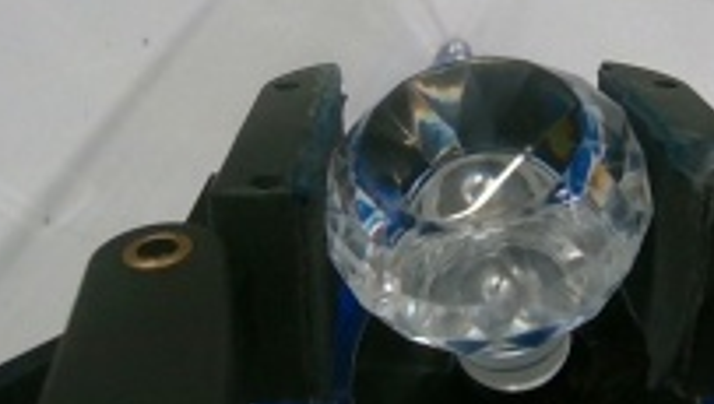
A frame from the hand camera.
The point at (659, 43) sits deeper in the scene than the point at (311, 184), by 4 inches.
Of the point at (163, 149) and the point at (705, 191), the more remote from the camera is the point at (163, 149).
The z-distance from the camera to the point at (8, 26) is 8 inches.
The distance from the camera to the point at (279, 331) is 3 inches.
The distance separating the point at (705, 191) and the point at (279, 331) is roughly 2 inches.
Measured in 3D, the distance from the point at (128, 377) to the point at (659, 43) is 6 inches.
